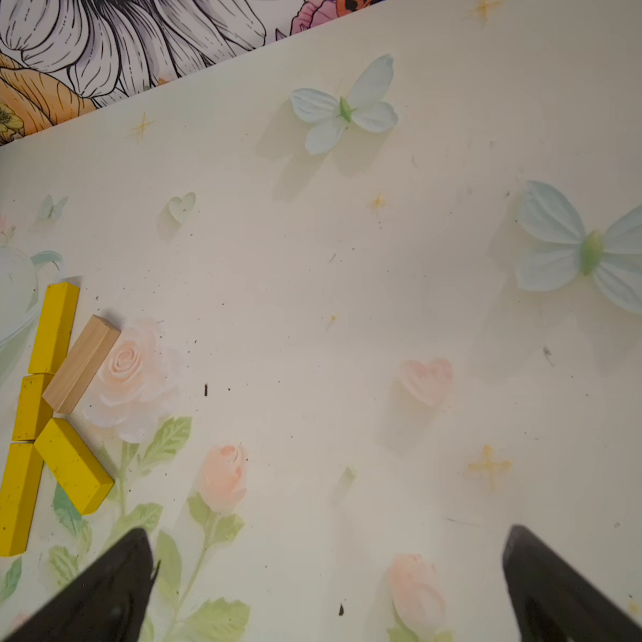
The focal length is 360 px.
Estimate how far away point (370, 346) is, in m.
0.28
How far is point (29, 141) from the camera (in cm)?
50.4
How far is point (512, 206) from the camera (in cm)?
27.6
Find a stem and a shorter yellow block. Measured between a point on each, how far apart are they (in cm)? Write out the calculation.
Stem: pixel (208, 527), depth ≈ 28.6 cm
Shorter yellow block: pixel (76, 469), depth ≈ 32.0 cm
Gap in the image plane ≈ 13.3 cm
Depth gap = 32.0 - 28.6 = 3.4 cm
Total distance = √(gap in the image plane² + depth gap²) = √(13.3² + 3.4²) = 13.7 cm
